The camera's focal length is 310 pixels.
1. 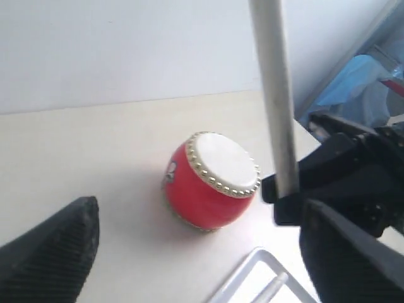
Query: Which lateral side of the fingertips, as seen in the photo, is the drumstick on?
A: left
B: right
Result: B
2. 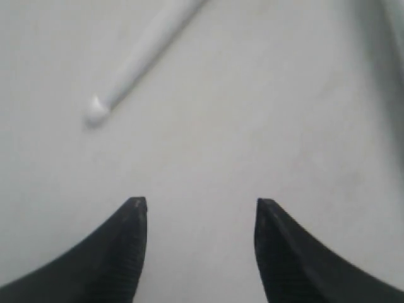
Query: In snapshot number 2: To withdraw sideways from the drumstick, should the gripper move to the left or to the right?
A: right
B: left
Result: A
